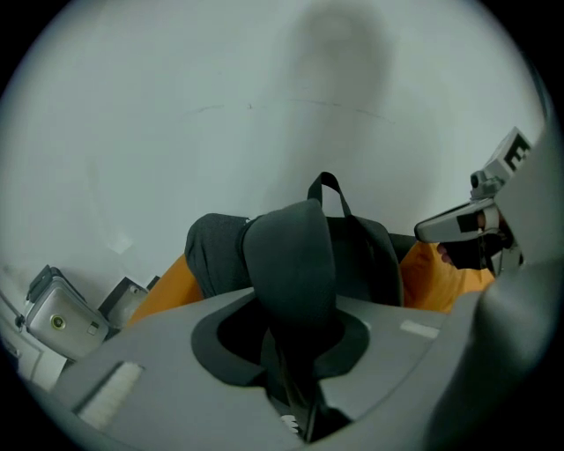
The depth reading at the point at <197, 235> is 346 mm.
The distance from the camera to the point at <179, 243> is 451 mm.
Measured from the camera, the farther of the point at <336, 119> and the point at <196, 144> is the point at <196, 144>.
